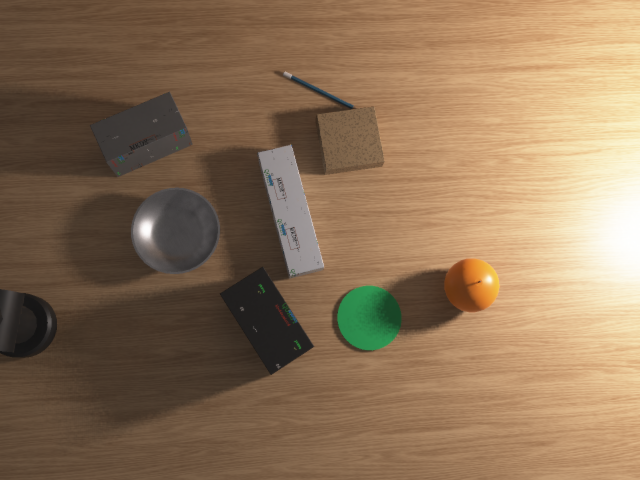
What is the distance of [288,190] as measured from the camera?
3.462 ft

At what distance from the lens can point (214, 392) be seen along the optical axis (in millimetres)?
1029

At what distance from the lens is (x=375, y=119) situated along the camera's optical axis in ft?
3.57

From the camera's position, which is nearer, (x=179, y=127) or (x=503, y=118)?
(x=179, y=127)

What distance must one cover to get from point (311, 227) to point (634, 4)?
0.66m

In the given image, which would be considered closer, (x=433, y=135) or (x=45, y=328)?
(x=45, y=328)

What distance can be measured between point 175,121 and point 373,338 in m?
0.42

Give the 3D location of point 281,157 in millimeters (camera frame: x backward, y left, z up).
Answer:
(-1064, 57, 121)

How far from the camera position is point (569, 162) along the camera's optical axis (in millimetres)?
1129

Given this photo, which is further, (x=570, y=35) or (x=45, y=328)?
(x=570, y=35)

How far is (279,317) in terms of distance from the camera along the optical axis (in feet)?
3.20

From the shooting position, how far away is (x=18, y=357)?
0.99 m

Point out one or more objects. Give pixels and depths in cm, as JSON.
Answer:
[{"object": "coaster", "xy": [369, 317], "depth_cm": 106.0}]

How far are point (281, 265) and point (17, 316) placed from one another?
366 millimetres

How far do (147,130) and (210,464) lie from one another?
47.6 centimetres

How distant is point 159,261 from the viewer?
1042mm

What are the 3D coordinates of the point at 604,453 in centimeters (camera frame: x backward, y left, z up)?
(-105.1, -41.4, -31.0)

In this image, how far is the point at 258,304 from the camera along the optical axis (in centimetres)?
97.7
